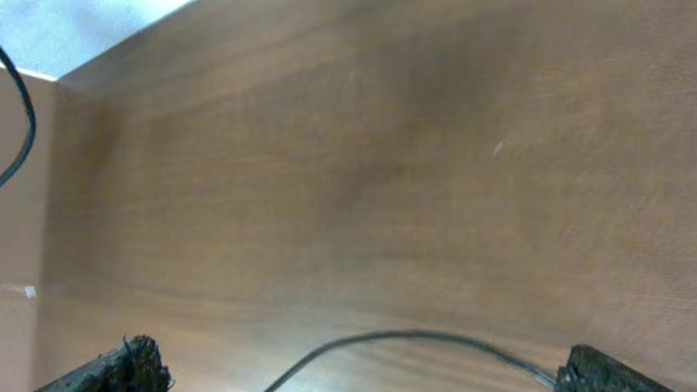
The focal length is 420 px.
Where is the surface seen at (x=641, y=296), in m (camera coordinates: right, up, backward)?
(0.167, -0.057, -0.229)

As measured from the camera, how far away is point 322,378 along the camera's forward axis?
0.368 m

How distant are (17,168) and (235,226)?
0.604 meters

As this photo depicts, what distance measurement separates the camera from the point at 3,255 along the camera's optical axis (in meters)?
0.796

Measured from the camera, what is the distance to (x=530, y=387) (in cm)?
26.1

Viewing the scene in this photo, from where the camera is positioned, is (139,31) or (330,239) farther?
(139,31)

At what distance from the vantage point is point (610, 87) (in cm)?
25.2

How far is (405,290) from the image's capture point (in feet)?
1.069

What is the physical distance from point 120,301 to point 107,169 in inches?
8.73

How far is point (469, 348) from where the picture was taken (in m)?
0.289

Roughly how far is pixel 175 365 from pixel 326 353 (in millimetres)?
249

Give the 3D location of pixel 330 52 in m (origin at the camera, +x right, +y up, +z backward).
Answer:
(-0.017, 0.137, -0.408)

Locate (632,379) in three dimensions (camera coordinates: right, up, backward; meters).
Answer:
(0.050, -0.032, -0.070)

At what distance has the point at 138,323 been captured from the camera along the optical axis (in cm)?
58.4

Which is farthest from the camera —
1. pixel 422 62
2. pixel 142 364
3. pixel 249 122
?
pixel 249 122

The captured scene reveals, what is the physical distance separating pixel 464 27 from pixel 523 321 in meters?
0.218

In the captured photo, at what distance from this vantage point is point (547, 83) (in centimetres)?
27.7

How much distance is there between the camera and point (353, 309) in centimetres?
35.6

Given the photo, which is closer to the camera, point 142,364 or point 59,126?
point 142,364

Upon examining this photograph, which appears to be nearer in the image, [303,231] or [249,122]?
[303,231]

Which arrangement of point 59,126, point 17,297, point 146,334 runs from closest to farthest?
point 146,334
point 17,297
point 59,126

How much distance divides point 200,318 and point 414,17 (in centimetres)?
39.6

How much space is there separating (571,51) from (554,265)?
13.9 cm
